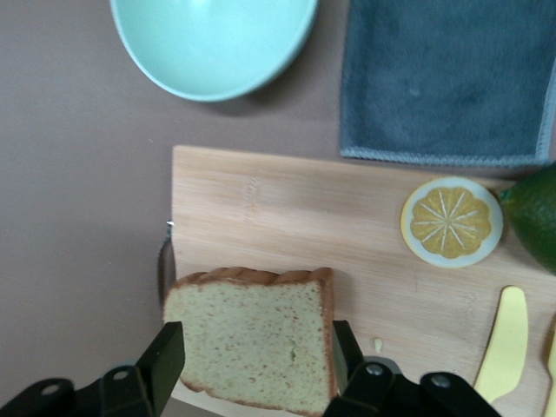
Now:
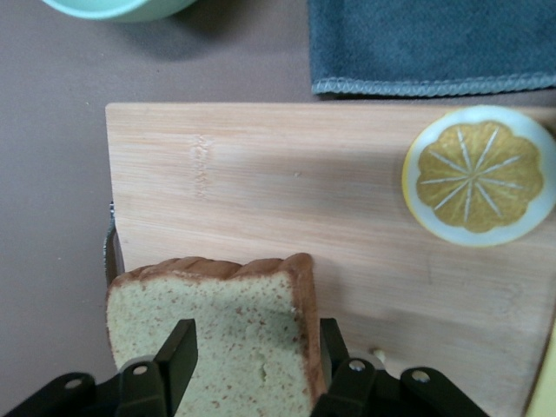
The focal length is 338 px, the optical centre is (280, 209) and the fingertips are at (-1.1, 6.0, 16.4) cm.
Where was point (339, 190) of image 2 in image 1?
[355, 224]
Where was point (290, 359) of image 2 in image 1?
[315, 344]
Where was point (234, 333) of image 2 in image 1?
[272, 325]
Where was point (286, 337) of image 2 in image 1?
[313, 328]
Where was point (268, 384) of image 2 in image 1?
[296, 363]
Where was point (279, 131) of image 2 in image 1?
[314, 180]
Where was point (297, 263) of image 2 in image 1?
[325, 275]
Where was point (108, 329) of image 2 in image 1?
[163, 322]
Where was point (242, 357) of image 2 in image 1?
[278, 343]
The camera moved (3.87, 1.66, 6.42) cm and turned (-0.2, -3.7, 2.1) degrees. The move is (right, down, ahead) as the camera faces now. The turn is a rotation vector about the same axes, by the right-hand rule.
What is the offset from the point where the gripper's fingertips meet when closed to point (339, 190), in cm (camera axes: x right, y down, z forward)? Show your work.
Match in image 1: (355, 224)
Lens distortion: small
Corrected for the turn = (355, 224) rotated by (0.2, 3.7, -2.1) degrees = (379, 220)
Parallax in x = 379 - 339 = 40 px
Pixels from centre = 379 - 280 = 99 px
Depth = (focal length · move right - pixels from centre · move ahead) / parallax = (338 · 3.87 - 99 · 6.42) / 40 = (1308.06 - 635.58) / 40 = 672.48 / 40 = 16.8 cm
Right of the camera = (x - centre x) · depth / focal length = (339 - 280) · 16.8 / 338 = 2.9 cm
Down from the camera = (y - centre y) · depth / focal length = (190 - 209) · 16.8 / 338 = -0.9 cm
Offset = (right, down, depth) - fingertips = (2.9, -0.9, 16.8) - (-1.1, 6.0, 16.4) = (4.0, -6.9, 0.4) cm
If I closed now, would that point be between the fingertips? no
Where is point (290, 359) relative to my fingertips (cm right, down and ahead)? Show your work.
Match in image 1: (315, 344)
Lens distortion: small
Corrected for the turn = (315, 344) rotated by (0.2, 3.7, -2.1) degrees = (342, 342)
Parallax in x = 342 - 290 = 52 px
Pixels from centre = 342 - 280 = 62 px
Depth = (focal length · move right - pixels from centre · move ahead) / parallax = (338 · 3.87 - 62 · 6.42) / 52 = (1308.06 - 398.04) / 52 = 910.02 / 52 = 17.5 cm
Right of the camera = (x - centre x) · depth / focal length = (290 - 280) · 17.5 / 338 = 0.5 cm
Down from the camera = (y - centre y) · depth / focal length = (359 - 209) · 17.5 / 338 = 7.8 cm
Offset = (right, down, depth) - fingertips = (0.5, 7.8, 17.5) - (-1.1, 6.0, 16.4) = (1.6, 1.8, 1.1) cm
If I closed now, would that point be between the fingertips? no
